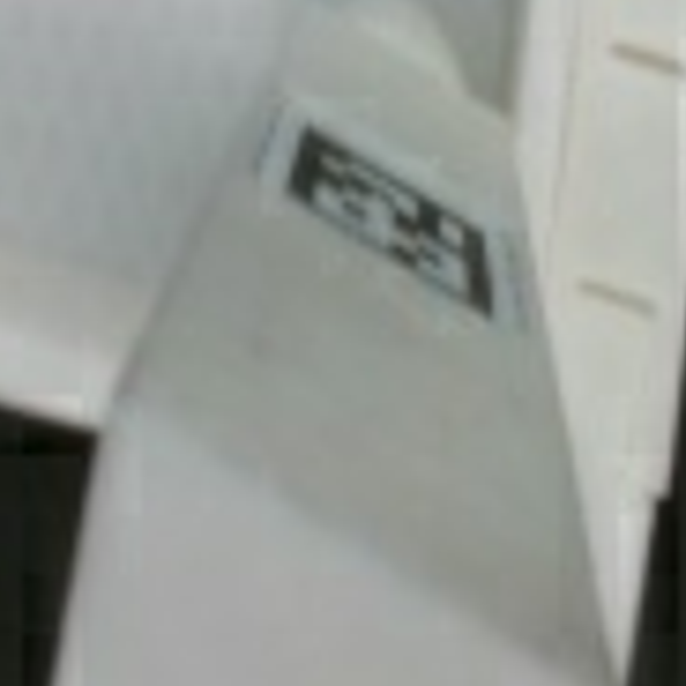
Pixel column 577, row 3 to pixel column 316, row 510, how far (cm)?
10.8 cm
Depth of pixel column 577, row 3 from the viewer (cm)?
16.7 cm
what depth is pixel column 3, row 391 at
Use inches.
7.1 in
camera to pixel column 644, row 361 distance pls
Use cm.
17.5 cm
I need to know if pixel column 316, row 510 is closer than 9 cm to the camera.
yes
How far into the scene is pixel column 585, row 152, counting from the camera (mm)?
170 mm
